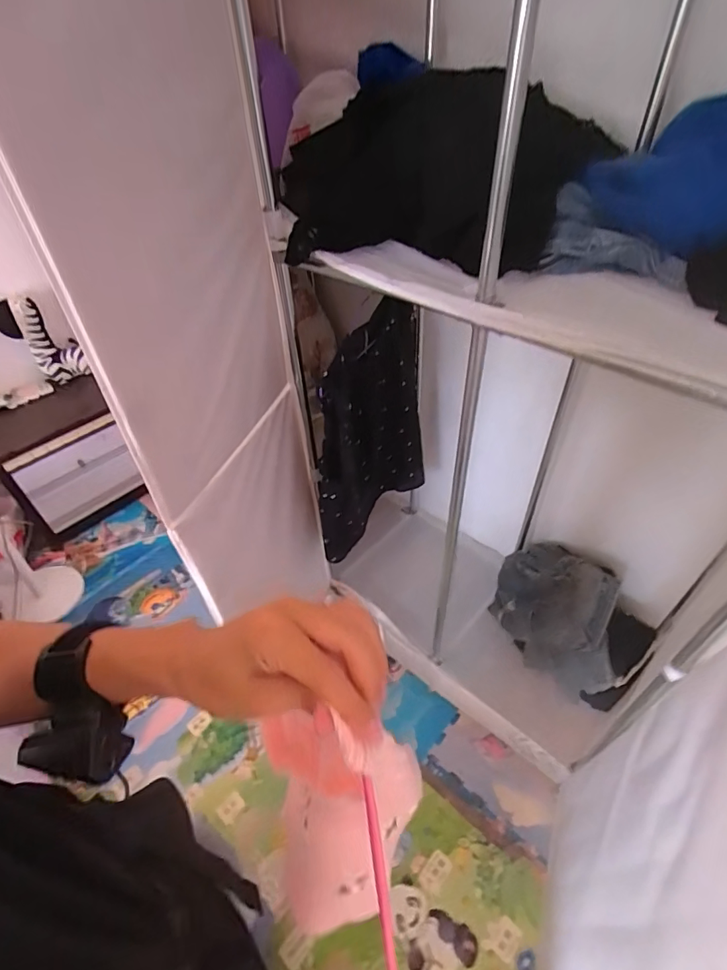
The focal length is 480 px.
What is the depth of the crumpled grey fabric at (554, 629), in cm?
125.0
